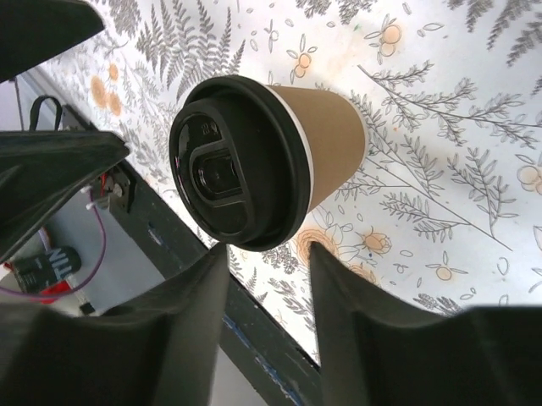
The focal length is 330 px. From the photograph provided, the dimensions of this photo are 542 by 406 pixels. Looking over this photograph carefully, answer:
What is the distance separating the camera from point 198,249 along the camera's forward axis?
0.398 m

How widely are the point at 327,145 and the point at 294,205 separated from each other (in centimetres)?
3.6

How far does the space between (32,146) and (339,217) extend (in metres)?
0.195

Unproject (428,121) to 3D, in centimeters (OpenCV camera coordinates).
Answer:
(9.1, -4.9, 19.1)

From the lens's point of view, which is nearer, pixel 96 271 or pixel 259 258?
pixel 259 258

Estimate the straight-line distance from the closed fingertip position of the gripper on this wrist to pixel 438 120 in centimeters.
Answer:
12.4

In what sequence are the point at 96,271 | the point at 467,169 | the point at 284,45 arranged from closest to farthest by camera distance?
the point at 467,169, the point at 284,45, the point at 96,271

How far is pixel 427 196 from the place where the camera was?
0.205m

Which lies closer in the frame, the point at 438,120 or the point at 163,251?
the point at 438,120

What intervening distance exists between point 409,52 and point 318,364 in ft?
0.917

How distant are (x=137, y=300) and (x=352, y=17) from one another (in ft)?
0.651

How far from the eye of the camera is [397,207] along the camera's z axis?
0.219 m

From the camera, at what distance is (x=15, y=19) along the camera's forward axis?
15.3 centimetres

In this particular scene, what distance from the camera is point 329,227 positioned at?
26.1 cm

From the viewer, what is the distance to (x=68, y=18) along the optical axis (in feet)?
0.525

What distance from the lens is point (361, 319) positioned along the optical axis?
6.7cm

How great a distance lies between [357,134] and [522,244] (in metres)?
0.109

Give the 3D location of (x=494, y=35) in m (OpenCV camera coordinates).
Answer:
(0.109, -0.083, 0.160)

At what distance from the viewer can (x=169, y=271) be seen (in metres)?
0.462

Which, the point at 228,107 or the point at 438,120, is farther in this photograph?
the point at 438,120

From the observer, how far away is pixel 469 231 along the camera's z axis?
19.5 centimetres

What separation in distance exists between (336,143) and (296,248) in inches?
5.48

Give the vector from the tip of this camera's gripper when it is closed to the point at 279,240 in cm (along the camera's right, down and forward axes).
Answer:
(0.5, -0.3, 1.1)

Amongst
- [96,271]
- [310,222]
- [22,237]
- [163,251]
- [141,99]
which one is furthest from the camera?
[96,271]

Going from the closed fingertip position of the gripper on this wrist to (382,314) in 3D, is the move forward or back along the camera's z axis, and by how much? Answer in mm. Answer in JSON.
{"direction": "back", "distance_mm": 78}

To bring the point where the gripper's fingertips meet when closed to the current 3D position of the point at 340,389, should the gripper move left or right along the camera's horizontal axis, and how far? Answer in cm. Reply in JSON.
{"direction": "right", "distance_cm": 1.9}

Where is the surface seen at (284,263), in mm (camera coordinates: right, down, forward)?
(13, 52, 307)
